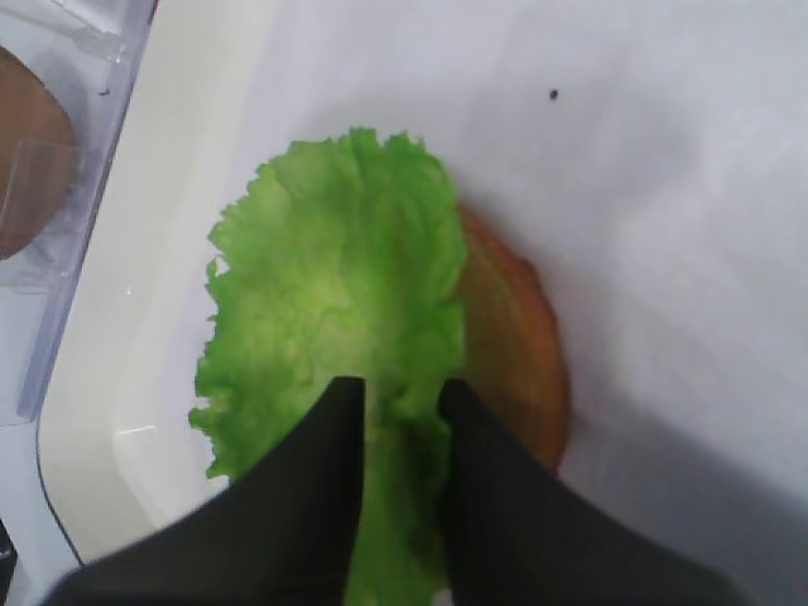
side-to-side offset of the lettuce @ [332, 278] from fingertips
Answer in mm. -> Left by 15 millimeters
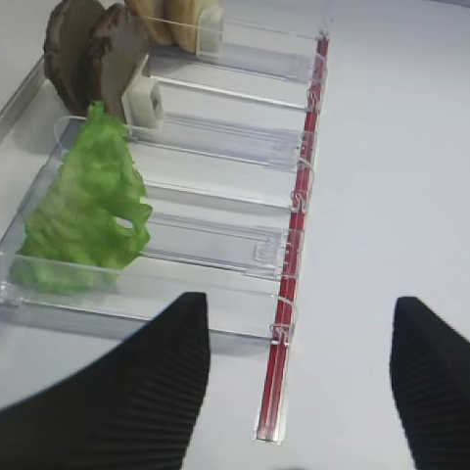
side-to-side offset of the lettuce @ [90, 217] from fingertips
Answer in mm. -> Left by 122 millimeters
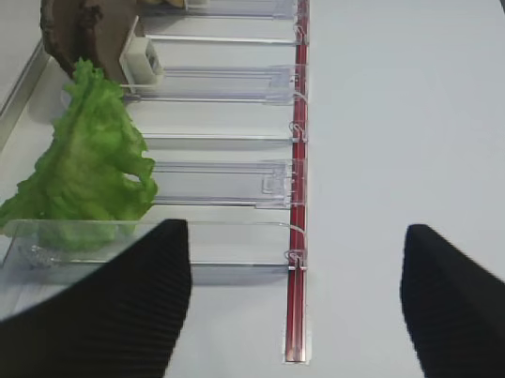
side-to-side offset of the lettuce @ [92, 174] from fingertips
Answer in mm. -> Left by 127 millimeters
